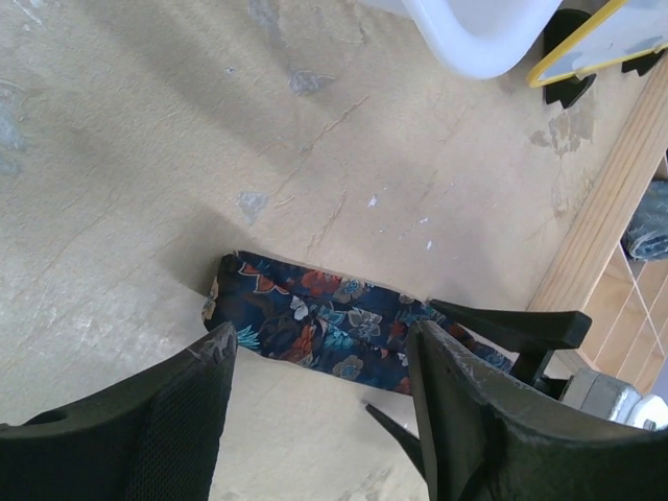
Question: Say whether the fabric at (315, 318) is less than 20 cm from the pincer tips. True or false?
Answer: True

